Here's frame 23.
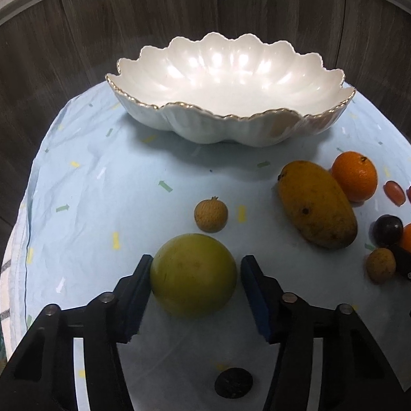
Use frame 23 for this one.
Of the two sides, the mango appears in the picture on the right.
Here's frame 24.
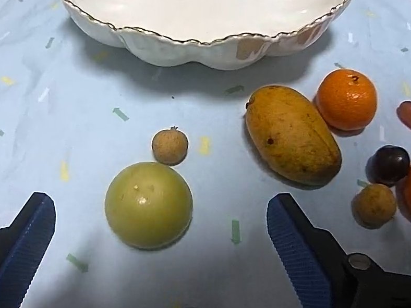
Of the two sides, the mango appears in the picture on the right.
